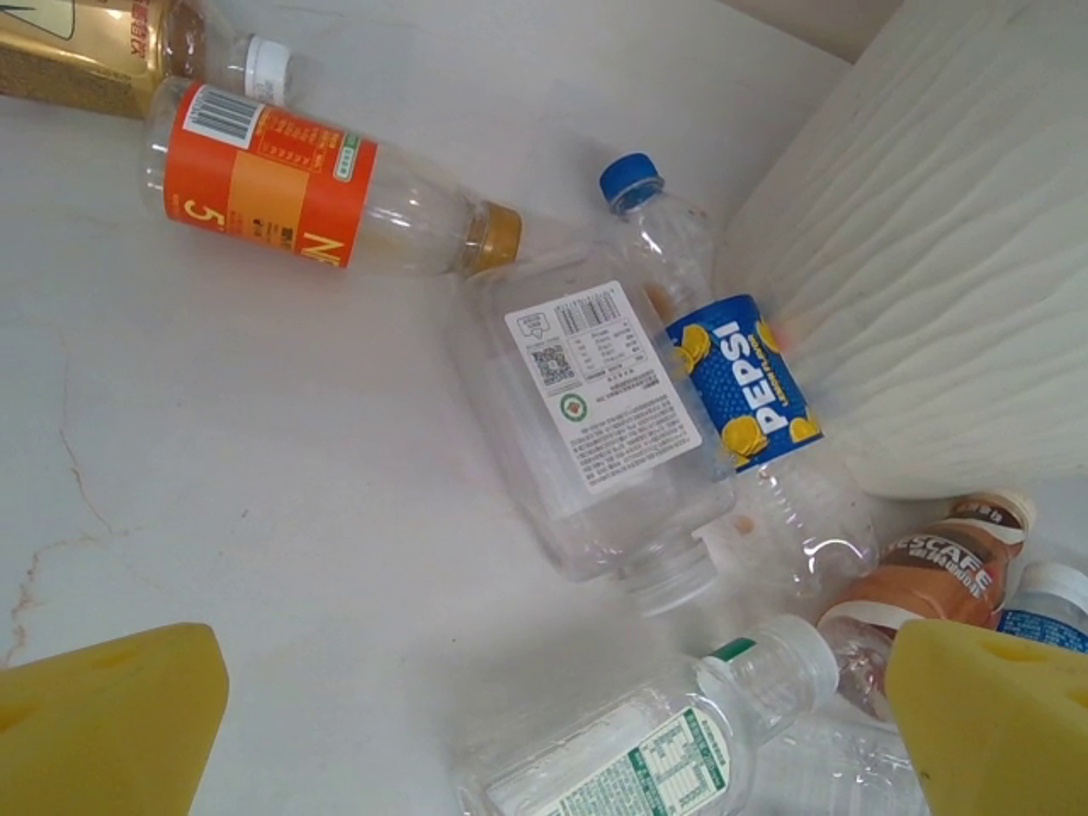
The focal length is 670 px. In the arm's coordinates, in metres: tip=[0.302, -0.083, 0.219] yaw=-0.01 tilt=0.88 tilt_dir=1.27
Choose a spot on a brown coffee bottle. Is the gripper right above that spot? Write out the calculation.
Brown coffee bottle: pixel (927, 570)
Spot straight below the gripper: (396, 668)
Error right in the image ~ 0.231 m
Error up in the image ~ 0.039 m
Image right, in the arm's axes = (cos(yaw), sin(yaw)) = (cos(-0.01), sin(-0.01)) = (1.000, -0.010)
Image up, in the arm's axes = (-sin(yaw), cos(yaw)) = (0.010, 1.000)
Move = error right * image right + error up * image up = 0.231 * (1.000, -0.010) + 0.039 * (0.010, 1.000) = (0.231, 0.037) m
Target = tip + move = (0.302, -0.083) + (0.231, 0.037) = (0.533, -0.046) m
Length of the move = sqrt(0.231**2 + 0.037**2) = 0.234 m
Lined up (within 0.02 m)? 0.234 >= 0.02, so no
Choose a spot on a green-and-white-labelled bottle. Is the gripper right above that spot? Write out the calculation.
Green-and-white-labelled bottle: pixel (663, 748)
Spot straight below the gripper: (396, 668)
Error right in the image ~ 0.089 m
Error up in the image ~ -0.028 m
Image right, in the arm's axes = (cos(yaw), sin(yaw)) = (cos(-0.01), sin(-0.01)) = (1.000, -0.010)
Image up, in the arm's axes = (-sin(yaw), cos(yaw)) = (0.010, 1.000)
Move = error right * image right + error up * image up = 0.089 * (1.000, -0.010) + (-0.028) * (0.010, 1.000) = (0.089, -0.029) m
Target = tip + move = (0.302, -0.083) + (0.089, -0.029) = (0.391, -0.112) m
Length of the move = sqrt(0.089**2 + (-0.029)**2) = 0.094 m
Lined up (within 0.02 m)? 0.094 >= 0.02, so no
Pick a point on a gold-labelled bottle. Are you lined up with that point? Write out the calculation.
Gold-labelled bottle: pixel (85, 51)
Spot straight below the gripper: (396, 668)
Error right in the image ~ -0.146 m
Error up in the image ~ 0.233 m
Image right, in the arm's axes = (cos(yaw), sin(yaw)) = (cos(-0.01), sin(-0.01)) = (1.000, -0.010)
Image up, in the arm's axes = (-sin(yaw), cos(yaw)) = (0.010, 1.000)
Move = error right * image right + error up * image up = -0.146 * (1.000, -0.010) + 0.233 * (0.010, 1.000) = (-0.144, 0.234) m
Target = tip + move = (0.302, -0.083) + (-0.144, 0.234) = (0.158, 0.151) m
Length of the move = sqrt((-0.144)**2 + 0.234**2) = 0.275 m
Lined up (within 0.02 m)? 0.275 >= 0.02, so no
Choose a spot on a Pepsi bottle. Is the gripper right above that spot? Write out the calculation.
Pepsi bottle: pixel (731, 374)
Spot straight below the gripper: (396, 668)
Error right in the image ~ 0.135 m
Error up in the image ~ 0.122 m
Image right, in the arm's axes = (cos(yaw), sin(yaw)) = (cos(-0.01), sin(-0.01)) = (1.000, -0.010)
Image up, in the arm's axes = (-sin(yaw), cos(yaw)) = (0.010, 1.000)
Move = error right * image right + error up * image up = 0.135 * (1.000, -0.010) + 0.122 * (0.010, 1.000) = (0.136, 0.121) m
Target = tip + move = (0.302, -0.083) + (0.136, 0.121) = (0.438, 0.038) m
Length of the move = sqrt(0.136**2 + 0.121**2) = 0.182 m
Lined up (within 0.02 m)? 0.182 >= 0.02, so no
